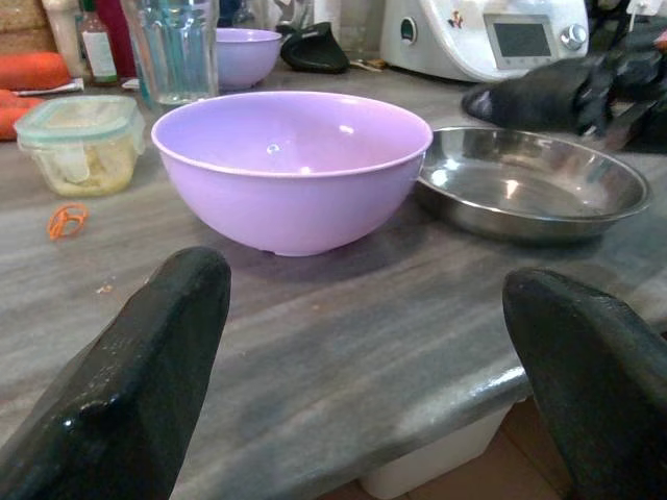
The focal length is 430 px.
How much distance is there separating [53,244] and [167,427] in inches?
8.07

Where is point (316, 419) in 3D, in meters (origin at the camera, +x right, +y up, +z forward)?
(-0.007, -0.057, 0.140)

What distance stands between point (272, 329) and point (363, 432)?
5.7cm

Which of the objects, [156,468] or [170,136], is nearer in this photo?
[156,468]

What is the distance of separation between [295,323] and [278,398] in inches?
1.46

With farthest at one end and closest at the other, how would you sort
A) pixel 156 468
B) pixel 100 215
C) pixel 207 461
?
1. pixel 100 215
2. pixel 207 461
3. pixel 156 468

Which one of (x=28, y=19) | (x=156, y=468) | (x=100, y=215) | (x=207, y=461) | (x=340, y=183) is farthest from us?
(x=28, y=19)

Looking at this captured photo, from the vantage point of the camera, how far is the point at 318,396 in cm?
14.7

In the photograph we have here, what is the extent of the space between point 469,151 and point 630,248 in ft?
0.425

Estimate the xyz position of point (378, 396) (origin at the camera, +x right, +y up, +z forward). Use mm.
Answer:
(14, -52, 148)

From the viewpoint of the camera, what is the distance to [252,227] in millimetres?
188

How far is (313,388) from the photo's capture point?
15.0 cm

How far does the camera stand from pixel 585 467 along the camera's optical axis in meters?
0.072

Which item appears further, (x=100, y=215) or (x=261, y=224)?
(x=100, y=215)

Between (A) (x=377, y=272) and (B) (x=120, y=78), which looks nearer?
(A) (x=377, y=272)

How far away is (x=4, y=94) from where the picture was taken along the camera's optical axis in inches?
14.83

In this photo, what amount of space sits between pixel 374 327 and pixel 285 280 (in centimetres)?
5.1

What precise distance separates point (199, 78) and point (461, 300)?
0.313 meters

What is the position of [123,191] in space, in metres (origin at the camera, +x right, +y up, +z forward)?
(-0.143, 0.038, 0.280)

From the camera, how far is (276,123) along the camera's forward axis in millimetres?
282

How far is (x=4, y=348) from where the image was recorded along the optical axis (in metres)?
0.161

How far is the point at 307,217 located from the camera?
18.1 cm

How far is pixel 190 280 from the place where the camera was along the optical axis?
7.9 centimetres
